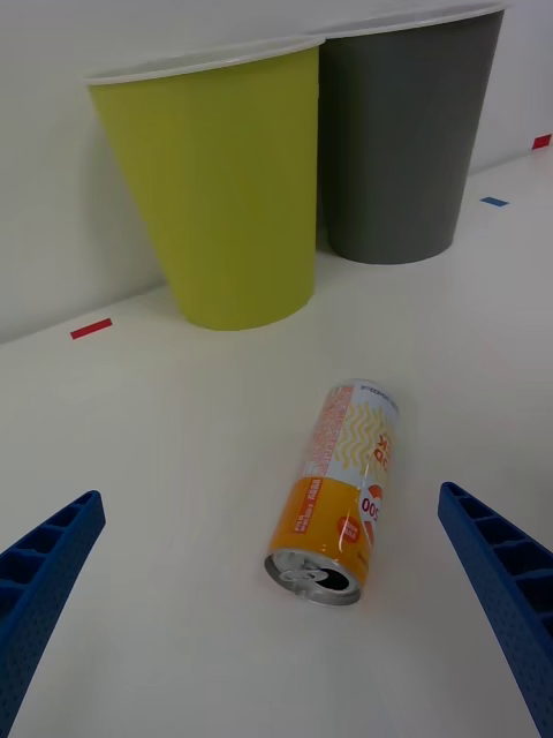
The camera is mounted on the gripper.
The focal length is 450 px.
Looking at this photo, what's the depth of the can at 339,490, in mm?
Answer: 242 millimetres
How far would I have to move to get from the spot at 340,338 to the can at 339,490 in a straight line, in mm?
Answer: 218 millimetres
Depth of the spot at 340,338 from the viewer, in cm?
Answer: 43.6 centimetres
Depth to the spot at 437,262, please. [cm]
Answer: 53.3 centimetres
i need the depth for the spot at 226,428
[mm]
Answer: 359 millimetres
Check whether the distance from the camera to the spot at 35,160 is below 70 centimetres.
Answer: yes
